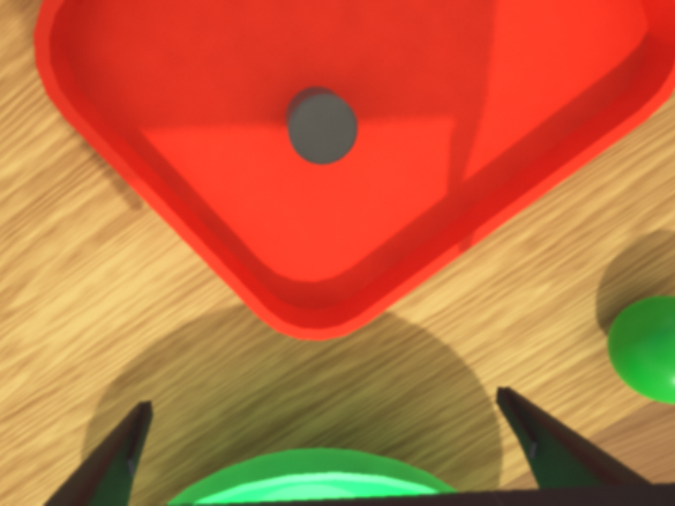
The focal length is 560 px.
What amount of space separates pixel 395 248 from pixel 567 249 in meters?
0.072

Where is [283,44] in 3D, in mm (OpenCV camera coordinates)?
(-19, -72, 194)

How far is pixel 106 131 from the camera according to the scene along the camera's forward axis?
188mm

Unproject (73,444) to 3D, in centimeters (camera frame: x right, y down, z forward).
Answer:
(-12.0, 8.7, 24.8)

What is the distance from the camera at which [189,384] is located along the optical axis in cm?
24.3

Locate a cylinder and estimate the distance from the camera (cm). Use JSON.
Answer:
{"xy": [321, 125], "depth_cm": 17.8}

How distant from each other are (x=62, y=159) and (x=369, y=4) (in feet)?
0.403

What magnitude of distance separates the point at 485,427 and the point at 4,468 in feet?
0.733

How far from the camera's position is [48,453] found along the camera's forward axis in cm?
24.8

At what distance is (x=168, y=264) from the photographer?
0.727ft

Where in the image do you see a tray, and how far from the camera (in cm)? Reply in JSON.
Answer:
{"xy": [419, 103], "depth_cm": 20.7}

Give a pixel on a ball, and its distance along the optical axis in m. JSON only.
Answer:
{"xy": [671, 349], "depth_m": 0.219}

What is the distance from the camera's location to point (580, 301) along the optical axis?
0.823ft

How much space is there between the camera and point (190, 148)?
0.203 metres

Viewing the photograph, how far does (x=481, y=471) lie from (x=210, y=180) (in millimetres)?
192

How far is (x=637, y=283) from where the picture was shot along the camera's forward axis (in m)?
0.251

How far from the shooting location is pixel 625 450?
0.286 meters
